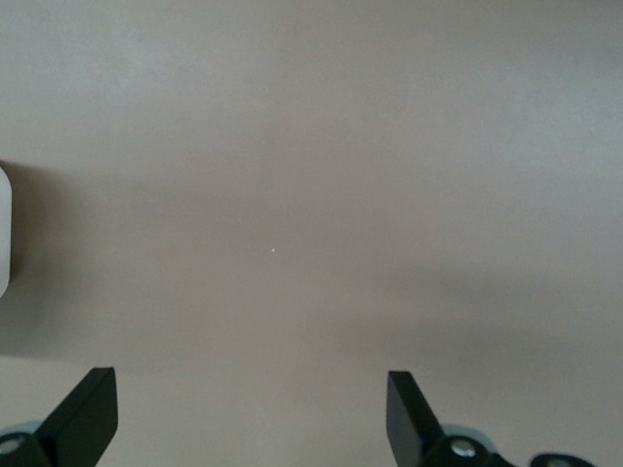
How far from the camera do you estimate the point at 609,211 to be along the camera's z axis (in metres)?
0.59

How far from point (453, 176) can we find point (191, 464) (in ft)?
1.70

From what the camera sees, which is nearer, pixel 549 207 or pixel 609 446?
pixel 549 207

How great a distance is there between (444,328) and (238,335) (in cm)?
26.7

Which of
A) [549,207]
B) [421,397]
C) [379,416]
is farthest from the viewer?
[379,416]

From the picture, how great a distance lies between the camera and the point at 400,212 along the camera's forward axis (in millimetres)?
577

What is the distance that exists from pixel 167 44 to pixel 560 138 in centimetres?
48.6

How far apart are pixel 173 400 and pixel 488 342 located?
0.42m

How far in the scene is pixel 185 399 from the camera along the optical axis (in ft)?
2.03

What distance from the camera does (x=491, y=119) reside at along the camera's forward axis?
55.9 cm

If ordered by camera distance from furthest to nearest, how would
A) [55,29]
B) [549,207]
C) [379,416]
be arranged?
[379,416] → [549,207] → [55,29]

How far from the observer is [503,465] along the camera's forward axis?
11.2 cm

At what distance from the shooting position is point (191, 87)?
539 mm

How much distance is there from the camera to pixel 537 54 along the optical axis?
54.6cm

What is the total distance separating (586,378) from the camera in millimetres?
628

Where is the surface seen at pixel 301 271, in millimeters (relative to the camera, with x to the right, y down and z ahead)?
(-13, 47, 588)

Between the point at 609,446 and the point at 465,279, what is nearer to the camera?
the point at 465,279

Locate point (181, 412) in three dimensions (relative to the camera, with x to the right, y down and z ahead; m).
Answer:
(-0.176, 0.242, 0.622)

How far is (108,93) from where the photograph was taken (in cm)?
53.7

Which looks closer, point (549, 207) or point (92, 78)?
point (92, 78)

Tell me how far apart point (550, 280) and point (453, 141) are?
8.65 inches

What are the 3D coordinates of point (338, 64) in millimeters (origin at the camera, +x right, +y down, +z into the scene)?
(32, -200, 541)

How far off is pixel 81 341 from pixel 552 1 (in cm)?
71.8
